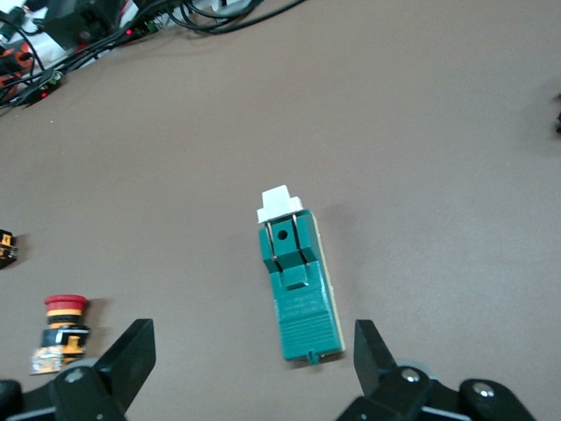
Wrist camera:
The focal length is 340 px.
[request] Looking at this photo, what's the depth of pixel (414, 189)? Measure in centimeters. A rough figure will do.
[reply] About 30cm
[request] Please give distance of pixel (157, 21) from pixel (378, 387). Measure in centimeters. A rough figure will do.
[reply] About 63cm
[request] Need depth of pixel (438, 280) from the camera. Measure in centimeters. A rough figure will do.
[reply] About 26cm
